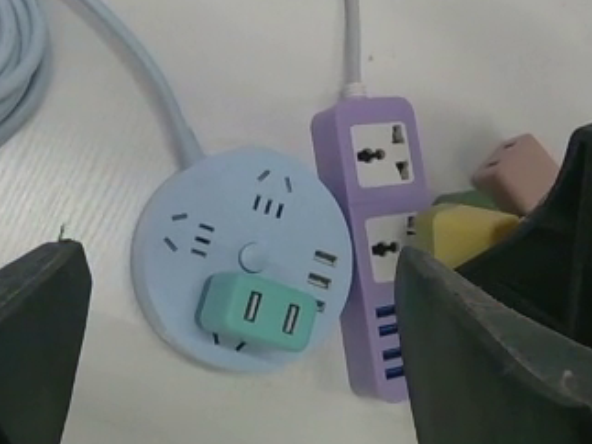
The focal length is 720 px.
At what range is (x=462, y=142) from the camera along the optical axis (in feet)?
1.447

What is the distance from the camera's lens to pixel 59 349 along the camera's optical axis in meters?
0.129

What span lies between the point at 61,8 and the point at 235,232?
144 mm

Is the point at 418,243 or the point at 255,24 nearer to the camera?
the point at 418,243

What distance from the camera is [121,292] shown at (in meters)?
0.353

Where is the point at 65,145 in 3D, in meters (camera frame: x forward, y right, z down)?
(0.349, -0.114, -0.038)

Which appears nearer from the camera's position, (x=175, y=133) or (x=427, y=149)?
(x=175, y=133)

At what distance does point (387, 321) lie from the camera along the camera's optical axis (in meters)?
0.375

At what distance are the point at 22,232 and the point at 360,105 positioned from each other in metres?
0.183

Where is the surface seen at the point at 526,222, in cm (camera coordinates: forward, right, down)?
(28.7, 9.1, 0.0)

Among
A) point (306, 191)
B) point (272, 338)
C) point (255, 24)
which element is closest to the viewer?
point (272, 338)

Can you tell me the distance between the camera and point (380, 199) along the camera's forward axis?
0.380 meters

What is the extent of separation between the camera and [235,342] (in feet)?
1.126

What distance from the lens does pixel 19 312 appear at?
107 millimetres

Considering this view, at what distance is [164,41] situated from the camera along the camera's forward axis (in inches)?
14.75

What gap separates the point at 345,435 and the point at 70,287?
28.4 centimetres

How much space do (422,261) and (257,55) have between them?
0.931 feet

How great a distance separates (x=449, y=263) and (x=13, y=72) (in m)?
0.215

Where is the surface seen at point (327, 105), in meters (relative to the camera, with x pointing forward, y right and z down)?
(0.407, 0.017, -0.066)

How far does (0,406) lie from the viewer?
10.1 cm

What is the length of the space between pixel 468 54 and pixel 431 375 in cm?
36.7

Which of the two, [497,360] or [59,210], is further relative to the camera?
[59,210]

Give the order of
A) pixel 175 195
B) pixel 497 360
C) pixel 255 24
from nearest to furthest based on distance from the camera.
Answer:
pixel 497 360, pixel 175 195, pixel 255 24
